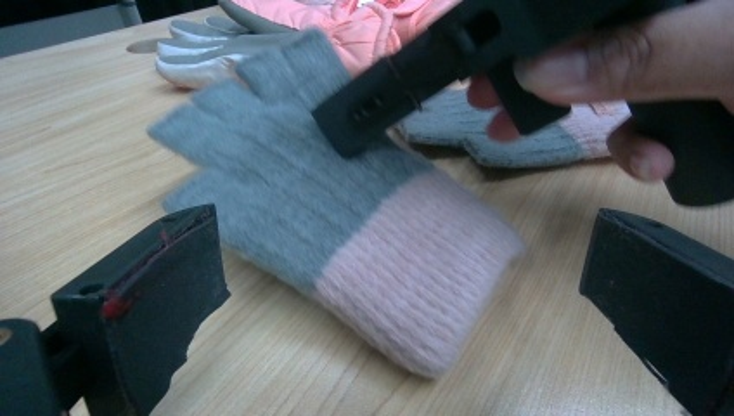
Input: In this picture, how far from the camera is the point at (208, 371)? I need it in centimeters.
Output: Its depth is about 12.8 cm.
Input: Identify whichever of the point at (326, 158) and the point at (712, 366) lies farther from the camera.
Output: The point at (326, 158) sits farther back.
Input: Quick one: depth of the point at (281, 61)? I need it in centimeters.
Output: Depth: 17.6 cm.
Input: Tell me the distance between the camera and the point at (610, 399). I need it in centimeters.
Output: 12.2 cm from the camera.
